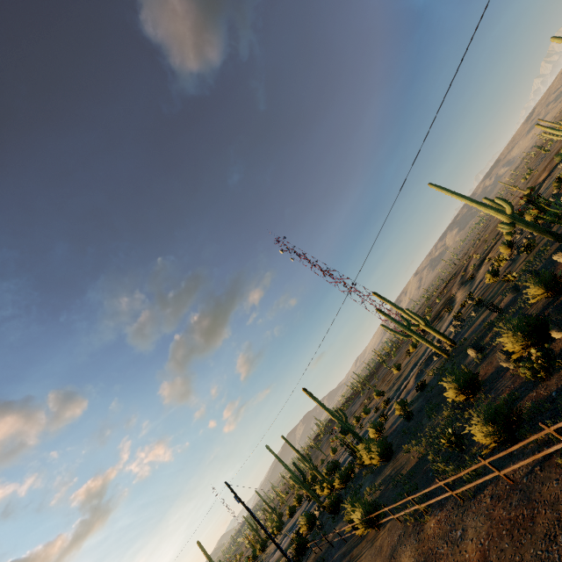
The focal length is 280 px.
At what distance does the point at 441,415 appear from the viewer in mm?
18938

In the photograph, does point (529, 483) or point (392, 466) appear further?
point (392, 466)

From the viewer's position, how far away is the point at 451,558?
340 inches

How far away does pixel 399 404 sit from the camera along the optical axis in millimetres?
28578

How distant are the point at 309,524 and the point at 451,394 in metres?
22.9

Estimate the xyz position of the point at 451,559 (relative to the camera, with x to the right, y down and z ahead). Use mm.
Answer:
(5228, 8534, 8602)

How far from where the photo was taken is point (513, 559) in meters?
6.76

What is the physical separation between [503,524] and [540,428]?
3.19 meters

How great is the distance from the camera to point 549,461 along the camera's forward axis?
26.0 feet

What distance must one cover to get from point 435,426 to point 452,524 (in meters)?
9.84

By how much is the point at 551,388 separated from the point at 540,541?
5.85m

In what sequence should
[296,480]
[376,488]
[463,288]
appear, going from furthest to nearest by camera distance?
[463,288] > [296,480] > [376,488]

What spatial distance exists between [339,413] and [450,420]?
16645mm

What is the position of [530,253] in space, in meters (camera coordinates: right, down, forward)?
(25.27, -2.80, 28.42)

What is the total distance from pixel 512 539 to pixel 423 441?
38.4 ft

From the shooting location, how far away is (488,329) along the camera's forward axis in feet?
76.0

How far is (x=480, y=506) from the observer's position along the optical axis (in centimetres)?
912

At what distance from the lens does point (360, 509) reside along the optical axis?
655 inches

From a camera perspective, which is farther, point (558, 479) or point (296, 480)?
point (296, 480)

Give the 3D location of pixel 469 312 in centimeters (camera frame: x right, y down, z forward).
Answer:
(2371, 392, 3538)

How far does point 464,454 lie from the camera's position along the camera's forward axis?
12.6 m

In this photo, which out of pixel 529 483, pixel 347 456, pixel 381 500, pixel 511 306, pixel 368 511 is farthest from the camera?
pixel 347 456

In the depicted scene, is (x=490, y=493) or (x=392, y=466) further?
(x=392, y=466)
